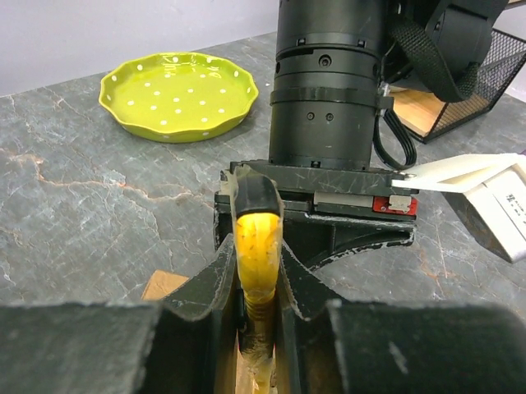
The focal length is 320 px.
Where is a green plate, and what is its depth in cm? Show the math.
Location: (186, 96)
Endpoints: (99, 97), (256, 97)
Size in pixels = 256 - 99 = 157 px
Real size ≈ 18.8 cm
Distance from the camera = focal length · real size / size in pixels = 320 · 18.8 / 157 = 38.3 cm
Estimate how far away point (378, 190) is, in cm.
14.5
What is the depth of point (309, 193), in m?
0.158
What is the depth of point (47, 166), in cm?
33.0
